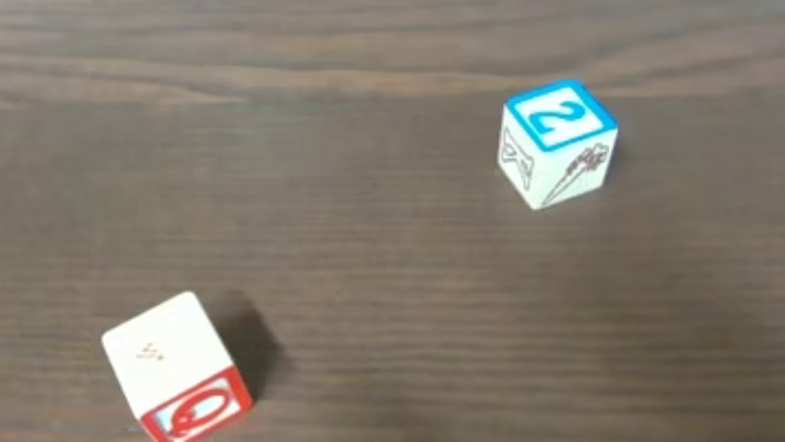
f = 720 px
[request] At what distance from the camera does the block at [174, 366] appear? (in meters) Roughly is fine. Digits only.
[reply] 0.20
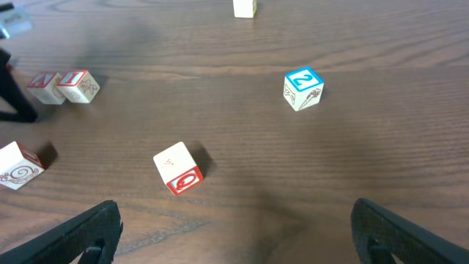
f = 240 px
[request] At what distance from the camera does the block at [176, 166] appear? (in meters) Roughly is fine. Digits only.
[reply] 0.21
